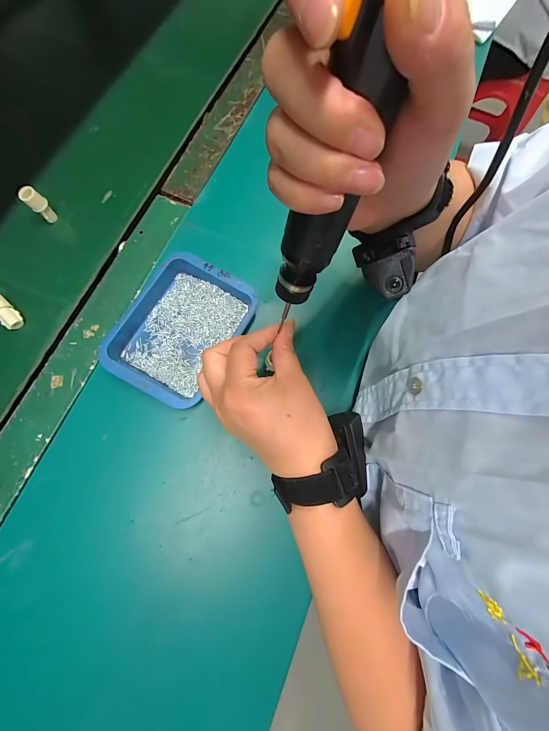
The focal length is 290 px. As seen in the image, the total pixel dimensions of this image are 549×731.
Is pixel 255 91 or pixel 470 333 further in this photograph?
pixel 255 91

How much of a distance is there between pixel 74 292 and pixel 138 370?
0.443 ft

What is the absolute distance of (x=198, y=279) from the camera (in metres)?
0.351

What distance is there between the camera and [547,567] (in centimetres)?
11.8

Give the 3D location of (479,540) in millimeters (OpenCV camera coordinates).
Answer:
(98, 84, 140)

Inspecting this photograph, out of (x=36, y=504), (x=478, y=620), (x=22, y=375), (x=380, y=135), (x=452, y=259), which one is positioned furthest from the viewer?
(x=22, y=375)

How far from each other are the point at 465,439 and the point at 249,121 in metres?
0.487

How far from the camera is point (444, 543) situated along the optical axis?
0.155 meters

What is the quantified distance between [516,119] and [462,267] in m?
0.084

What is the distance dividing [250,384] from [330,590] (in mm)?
162

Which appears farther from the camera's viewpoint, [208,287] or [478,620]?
[208,287]

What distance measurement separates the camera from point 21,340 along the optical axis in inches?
13.11

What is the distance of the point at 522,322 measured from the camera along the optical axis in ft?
0.540

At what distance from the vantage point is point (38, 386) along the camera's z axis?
314 millimetres

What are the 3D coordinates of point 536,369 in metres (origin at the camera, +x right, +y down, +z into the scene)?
(0.136, 0.002, 0.153)

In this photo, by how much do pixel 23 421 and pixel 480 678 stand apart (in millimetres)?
408

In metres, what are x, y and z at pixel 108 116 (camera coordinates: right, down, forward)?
(-0.237, -0.354, 0.418)

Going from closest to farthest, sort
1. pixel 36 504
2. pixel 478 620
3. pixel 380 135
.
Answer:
1. pixel 380 135
2. pixel 478 620
3. pixel 36 504

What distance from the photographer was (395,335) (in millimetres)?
255

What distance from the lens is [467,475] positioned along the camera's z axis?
6.01 inches

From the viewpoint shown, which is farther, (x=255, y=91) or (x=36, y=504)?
(x=255, y=91)

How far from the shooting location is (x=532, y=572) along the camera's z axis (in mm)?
122

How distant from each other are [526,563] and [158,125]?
0.633 meters
